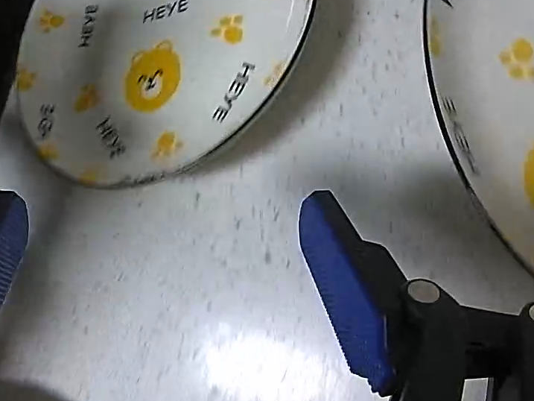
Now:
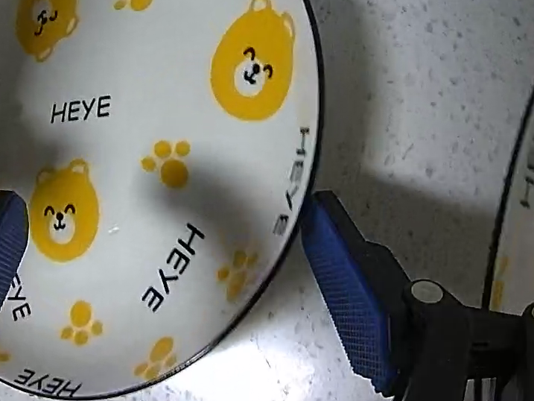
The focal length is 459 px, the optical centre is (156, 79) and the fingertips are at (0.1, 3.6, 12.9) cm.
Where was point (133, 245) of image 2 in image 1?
[204, 86]
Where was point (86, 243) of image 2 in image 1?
[170, 92]
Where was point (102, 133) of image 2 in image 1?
[181, 22]
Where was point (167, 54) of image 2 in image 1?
out of view
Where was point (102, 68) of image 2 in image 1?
out of view
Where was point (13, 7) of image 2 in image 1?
out of view
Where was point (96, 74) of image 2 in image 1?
out of view
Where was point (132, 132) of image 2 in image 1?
[202, 17]
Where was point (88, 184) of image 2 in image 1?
[172, 54]
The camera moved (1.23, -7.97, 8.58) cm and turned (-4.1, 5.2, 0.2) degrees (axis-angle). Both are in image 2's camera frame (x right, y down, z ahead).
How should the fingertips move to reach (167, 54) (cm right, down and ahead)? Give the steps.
In image 1: out of view, so can't triangulate
Estimated depth ≈ 17.8 cm
Right of the camera = (x − centre x) × depth ÷ focal length = (167 − 156) × 17.8 ÷ 459 = 0.4 cm
Down from the camera = (y − centre y) × depth ÷ focal length = (54 − 79) × 17.8 ÷ 459 = -1.0 cm
Offset = (right, down, depth) − fingertips = (0.4, -1.0, 17.8) − (0.1, 3.6, 12.9) = (0.3, -4.6, 4.9) cm
If I closed now, would that point be between the fingertips? no
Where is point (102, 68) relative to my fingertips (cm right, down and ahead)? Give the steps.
In image 1: out of view, so can't triangulate
Estimated depth ≈ 19.5 cm
Right of the camera = (x − centre x) × depth ÷ focal length = (102 − 156) × 19.5 ÷ 459 = -2.3 cm
Down from the camera = (y − centre y) × depth ÷ focal length = (68 − 79) × 19.5 ÷ 459 = -0.5 cm
Offset = (right, down, depth) − fingertips = (-2.3, -0.5, 19.5) − (0.1, 3.6, 12.9) = (-2.4, -4.1, 6.6) cm
If I closed now, would that point be between the fingertips? no
